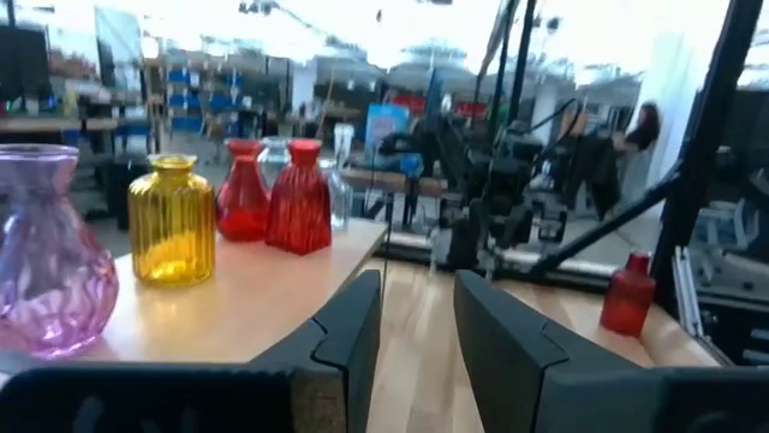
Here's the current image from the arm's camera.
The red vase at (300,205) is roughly 57mm across.
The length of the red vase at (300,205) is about 114mm.
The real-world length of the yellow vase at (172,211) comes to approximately 100mm.
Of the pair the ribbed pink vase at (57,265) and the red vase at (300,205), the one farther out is the red vase.
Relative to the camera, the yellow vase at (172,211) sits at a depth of 279mm.
